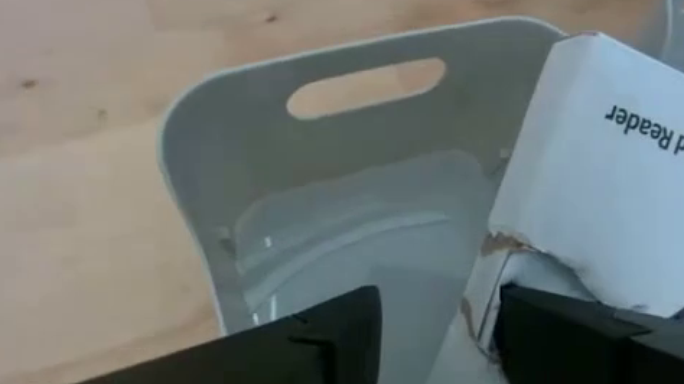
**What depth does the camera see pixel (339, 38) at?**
Approximately 24.7 centimeters

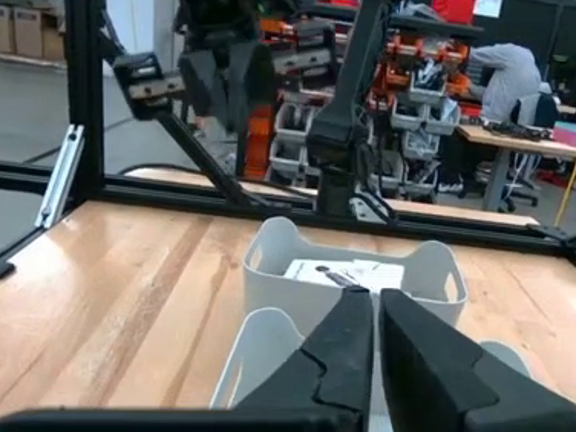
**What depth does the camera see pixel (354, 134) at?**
Approximately 67.3 centimeters

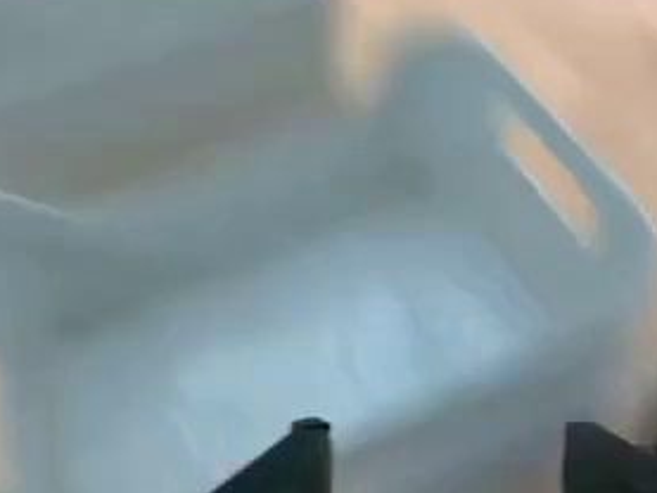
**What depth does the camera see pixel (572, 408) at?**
Approximately 24.0 centimeters

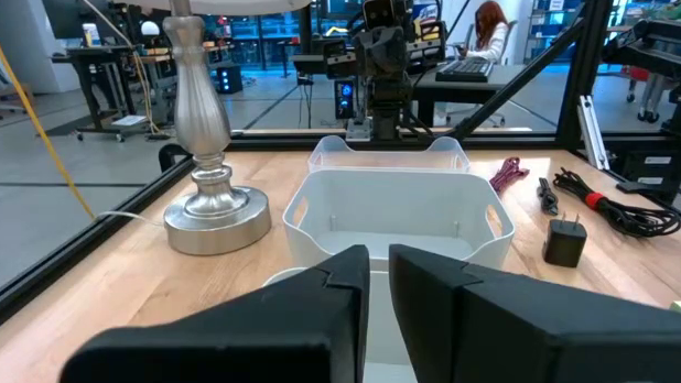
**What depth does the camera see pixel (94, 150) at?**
Approximately 368.0 centimeters

